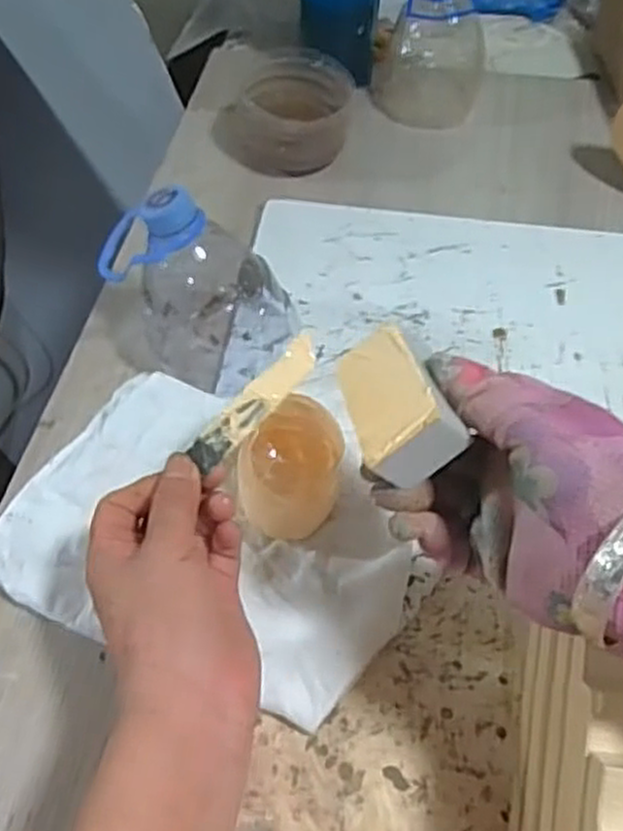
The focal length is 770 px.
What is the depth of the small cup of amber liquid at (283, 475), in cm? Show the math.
Edge pixels: (291, 394), (290, 541)
Physical span ≈ 8.2 cm
Span in the image = √((291 - 290)² + (541 - 394)²) = 147 px
Depth = focal length × physical span / span in the image = 770 × 8.2 / 147 = 43.0 cm
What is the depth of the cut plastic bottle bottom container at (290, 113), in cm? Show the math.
Edge pixels: (227, 113), (350, 113)
Physical span ≈ 10.9 cm
Span in the image = 350 - 227 = 123 px
Depth = focal length × physical span / span in the image = 770 × 10.9 / 123 = 68.2 cm
